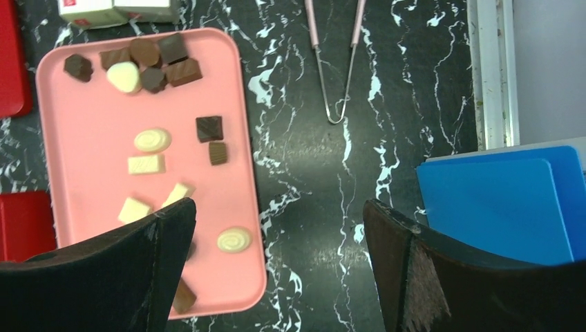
Q: How wide does the dark chocolate at (171, 44) measure?
A: 2.7 cm
B: 4.4 cm
A: A
Q: How much is the distance from the pink tray at (94, 117) to the dark chocolate at (171, 44)?
A: 22.6 cm
B: 12.1 cm
A: B
